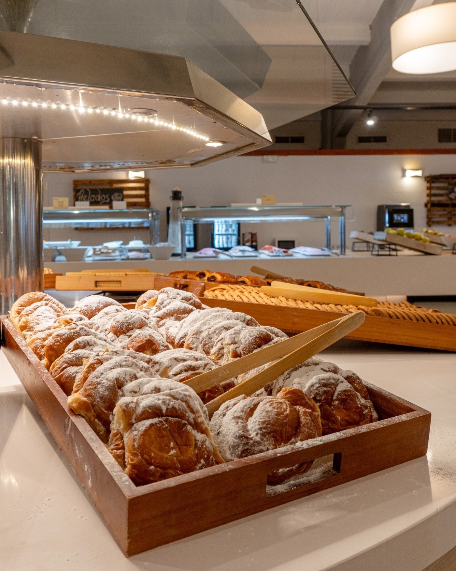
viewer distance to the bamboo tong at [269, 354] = 95.3 cm
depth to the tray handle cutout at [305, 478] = 86.3 cm
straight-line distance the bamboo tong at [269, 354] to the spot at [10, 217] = 68.0 cm
